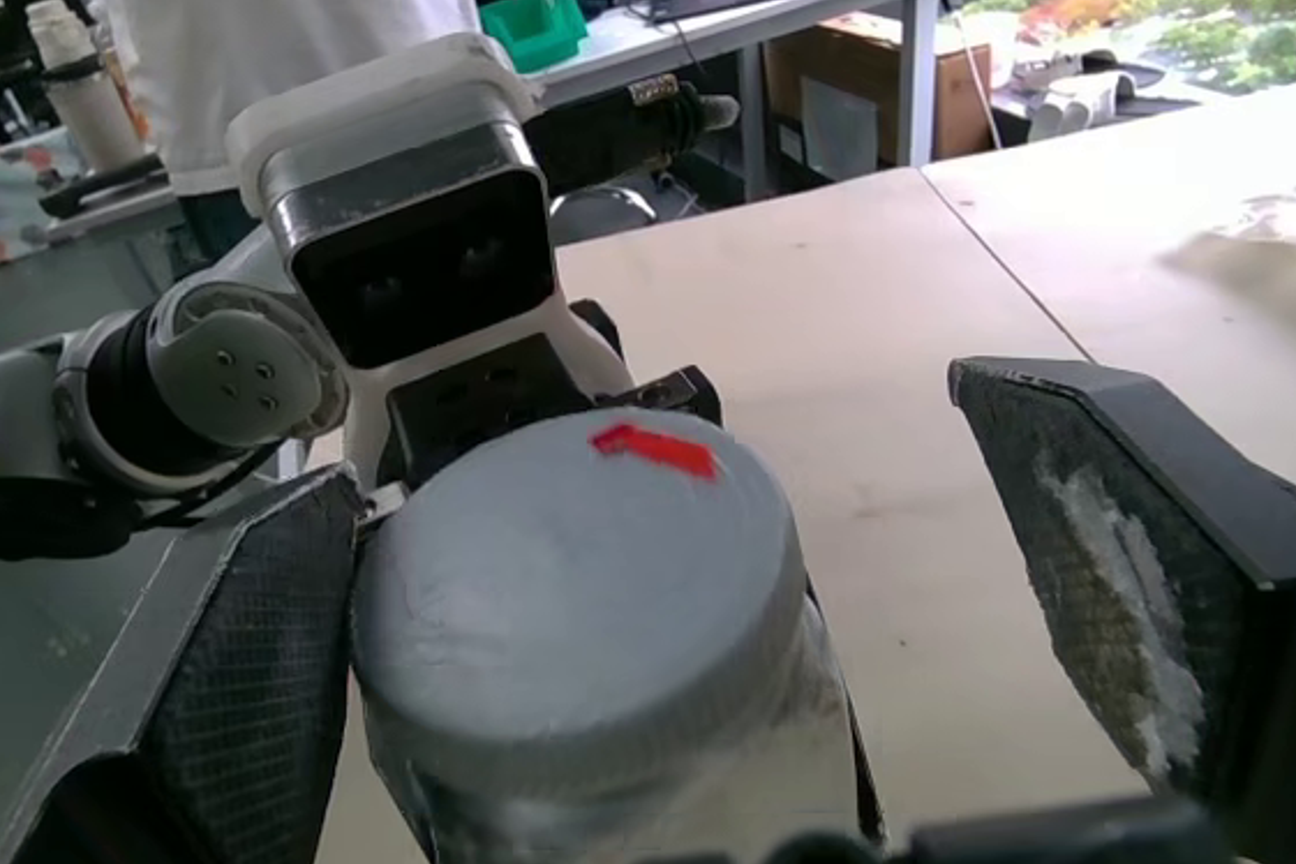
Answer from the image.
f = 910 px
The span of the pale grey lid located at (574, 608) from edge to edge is 4.5 centimeters.
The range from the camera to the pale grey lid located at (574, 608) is 8.8 centimeters.
